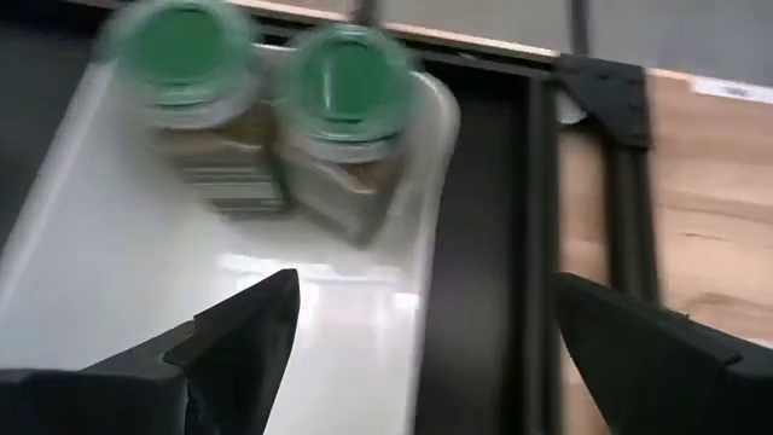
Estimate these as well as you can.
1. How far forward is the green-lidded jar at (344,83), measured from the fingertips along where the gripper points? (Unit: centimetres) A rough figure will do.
Approx. 3 centimetres.
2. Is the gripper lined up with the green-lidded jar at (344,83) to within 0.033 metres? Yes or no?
no
